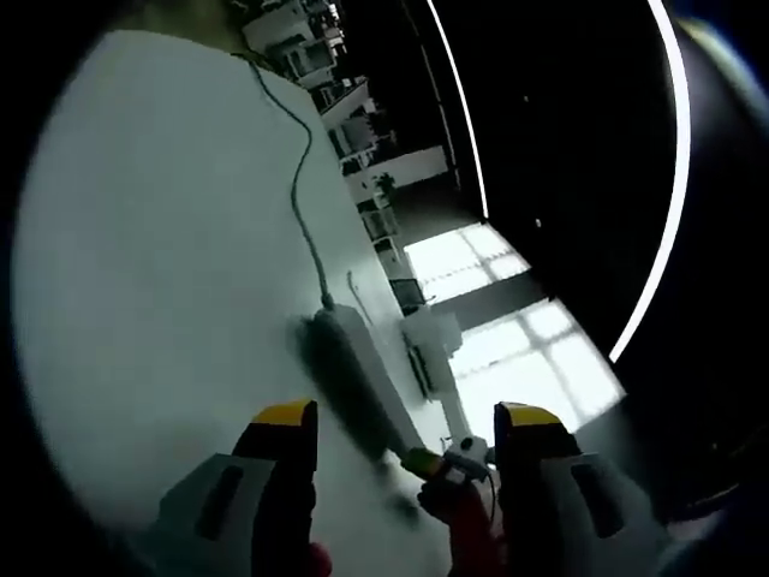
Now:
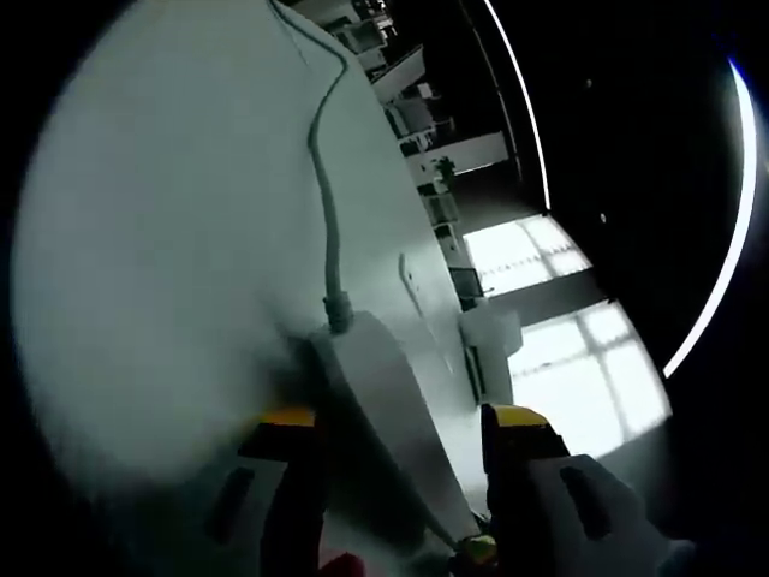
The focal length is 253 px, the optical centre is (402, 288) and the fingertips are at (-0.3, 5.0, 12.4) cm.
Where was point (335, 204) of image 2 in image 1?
[314, 243]
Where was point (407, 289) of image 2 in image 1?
[357, 298]
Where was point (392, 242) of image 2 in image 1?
[343, 264]
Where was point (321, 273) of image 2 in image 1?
[314, 282]
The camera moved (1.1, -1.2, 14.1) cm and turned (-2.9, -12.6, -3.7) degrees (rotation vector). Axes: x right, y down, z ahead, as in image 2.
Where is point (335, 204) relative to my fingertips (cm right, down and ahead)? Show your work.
Same point in image 1: (314, 243)
Lens distortion: too large to triangulate
Estimated depth ≈ 20.7 cm
Right of the camera ≈ -5.8 cm
Down from the camera ≈ -7.3 cm
From the fingertips = (right, down, depth) - fingertips = (-5.8, -7.3, 20.7) - (-0.3, 5.0, 12.4) = (-5.5, -12.3, 8.3) cm
Between the fingers? no
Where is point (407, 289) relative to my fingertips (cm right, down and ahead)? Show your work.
Same point in image 1: (357, 298)
Lens distortion: small
With the camera's turn undone = (357, 298) rotated by (2.9, 12.6, 3.7) degrees = (413, 284)
Shift in x = 413 - 407 = 6 px, too small to triangulate
Estimated depth ≈ 35.7 cm
Right of the camera = (x - centre x) × depth / focal length = (407 - 402) × 35.7 / 253 = 0.7 cm
Down from the camera = (y - centre y) × depth / focal length = (289 - 288) × 35.7 / 253 = 0.1 cm
From the fingertips = (right, down, depth) - fingertips = (0.7, 0.1, 35.7) - (-0.3, 5.0, 12.4) = (1.0, -4.9, 23.3) cm
Between the fingers? no
